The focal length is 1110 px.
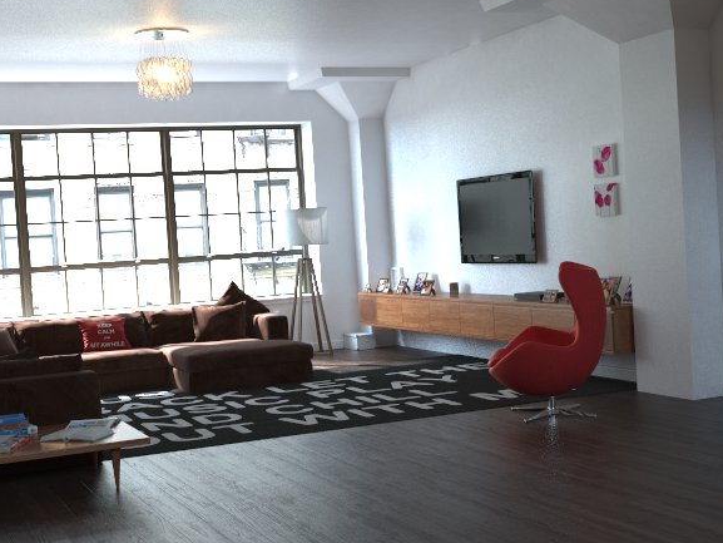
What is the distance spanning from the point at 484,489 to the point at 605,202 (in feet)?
13.0

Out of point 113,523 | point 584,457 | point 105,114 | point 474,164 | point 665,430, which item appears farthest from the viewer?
point 105,114

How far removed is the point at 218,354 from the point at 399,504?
14.8 feet

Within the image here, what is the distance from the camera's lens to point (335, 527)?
490 centimetres

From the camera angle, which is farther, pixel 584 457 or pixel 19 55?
pixel 19 55

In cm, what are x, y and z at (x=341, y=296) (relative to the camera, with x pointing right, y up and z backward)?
(-23, -28, -1254)

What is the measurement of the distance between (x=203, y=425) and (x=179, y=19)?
3085 millimetres

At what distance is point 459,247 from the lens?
36.2ft

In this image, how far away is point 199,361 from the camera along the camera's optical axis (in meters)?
9.40

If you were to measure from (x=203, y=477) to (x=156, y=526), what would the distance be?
39.4 inches

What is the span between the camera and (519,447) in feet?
21.0

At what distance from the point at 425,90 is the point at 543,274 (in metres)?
2.72

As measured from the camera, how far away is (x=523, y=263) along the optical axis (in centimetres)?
1001

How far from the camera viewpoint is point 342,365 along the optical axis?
1087 centimetres

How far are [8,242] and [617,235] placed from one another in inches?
244

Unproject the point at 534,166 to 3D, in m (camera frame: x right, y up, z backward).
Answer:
(1.52, 0.92, -9.74)

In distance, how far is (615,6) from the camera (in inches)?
305

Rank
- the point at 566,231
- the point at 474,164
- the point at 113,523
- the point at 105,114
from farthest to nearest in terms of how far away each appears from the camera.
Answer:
1. the point at 105,114
2. the point at 474,164
3. the point at 566,231
4. the point at 113,523

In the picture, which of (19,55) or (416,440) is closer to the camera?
(416,440)

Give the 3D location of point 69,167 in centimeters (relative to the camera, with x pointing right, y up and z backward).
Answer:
(-307, 109, -1165)

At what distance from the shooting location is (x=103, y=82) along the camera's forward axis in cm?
1140

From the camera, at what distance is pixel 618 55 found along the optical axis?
28.1 feet
